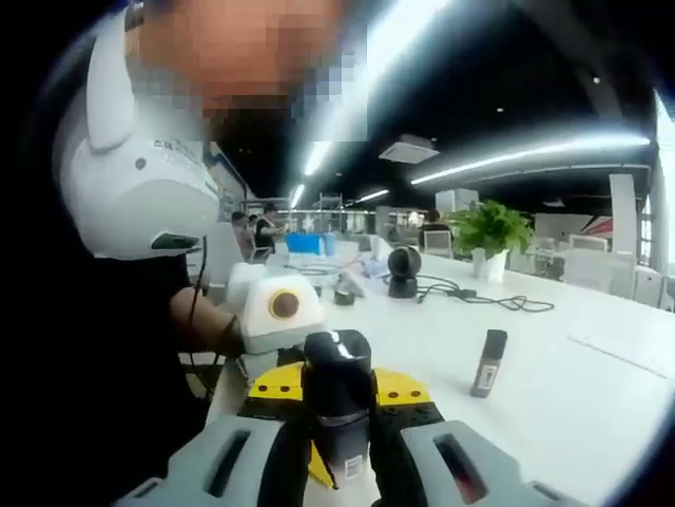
Prompt: What's the distance from my viewpoint to the bottle near (338, 396), in cm?
Response: 8.8 cm.

Prompt: How far away from the viewer does the cap near (495, 343) sit, in cm?
Response: 18.1 cm.

Prompt: If I'm looking through this camera, how far away is the point at (384, 326), in cm?
Response: 41.4 cm.

